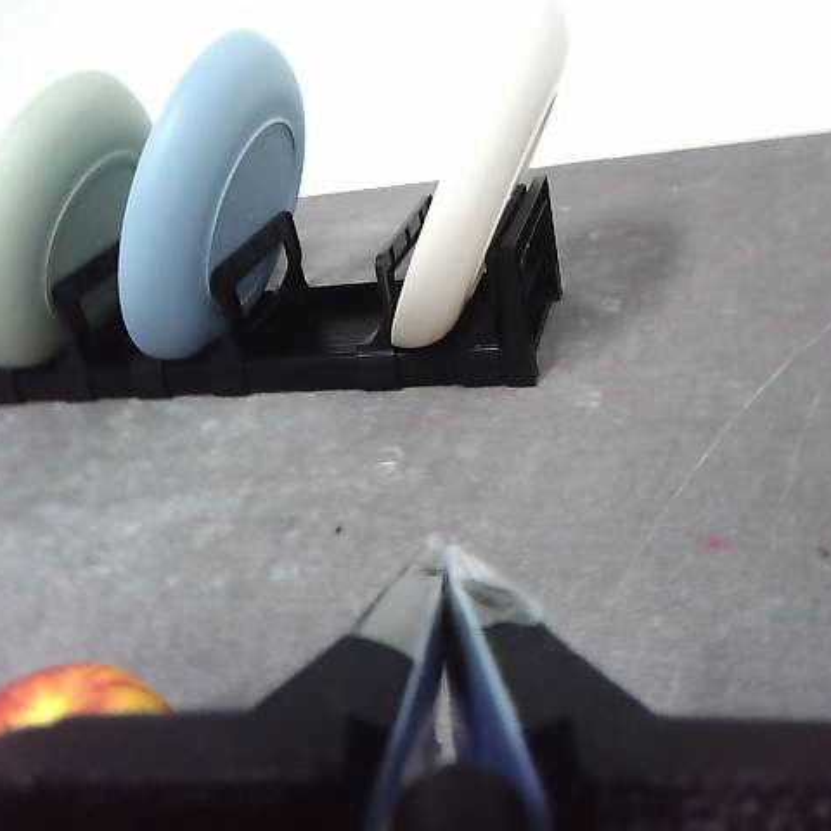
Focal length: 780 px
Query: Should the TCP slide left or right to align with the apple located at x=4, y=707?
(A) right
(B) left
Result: B
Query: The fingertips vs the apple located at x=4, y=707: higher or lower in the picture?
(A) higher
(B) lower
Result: A
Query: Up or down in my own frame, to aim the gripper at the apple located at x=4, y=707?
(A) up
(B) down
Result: B
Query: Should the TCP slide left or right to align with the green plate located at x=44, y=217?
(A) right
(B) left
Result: B
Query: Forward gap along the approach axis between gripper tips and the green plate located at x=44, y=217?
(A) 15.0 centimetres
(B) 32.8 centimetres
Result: B
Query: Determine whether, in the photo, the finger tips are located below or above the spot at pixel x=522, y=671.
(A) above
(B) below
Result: A
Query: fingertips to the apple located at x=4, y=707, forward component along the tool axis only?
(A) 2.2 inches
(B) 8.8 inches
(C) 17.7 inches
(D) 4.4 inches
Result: A
